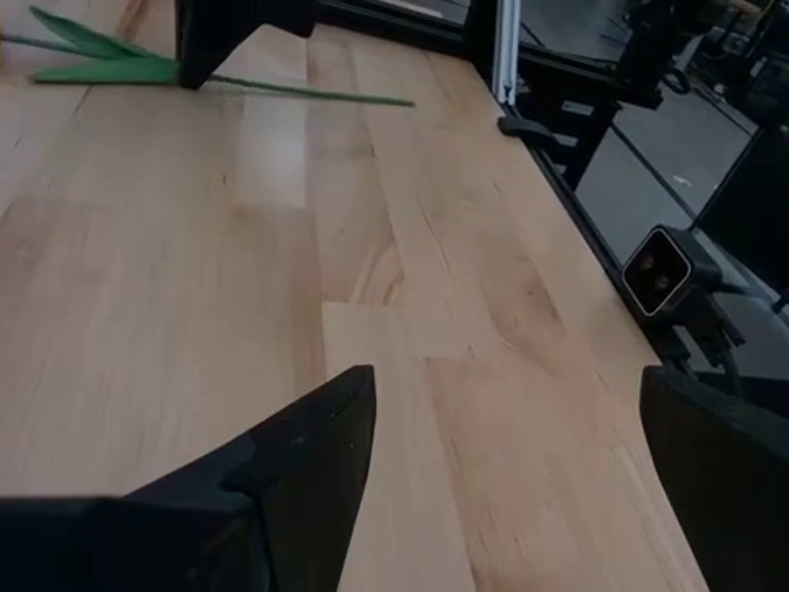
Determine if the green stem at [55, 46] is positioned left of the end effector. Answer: Yes.
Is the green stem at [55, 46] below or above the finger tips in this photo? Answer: Above.
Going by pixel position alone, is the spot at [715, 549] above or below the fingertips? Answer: Below.
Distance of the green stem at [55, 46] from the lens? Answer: 35.6 centimeters.
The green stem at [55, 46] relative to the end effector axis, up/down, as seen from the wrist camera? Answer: Up: 9.5 centimeters.
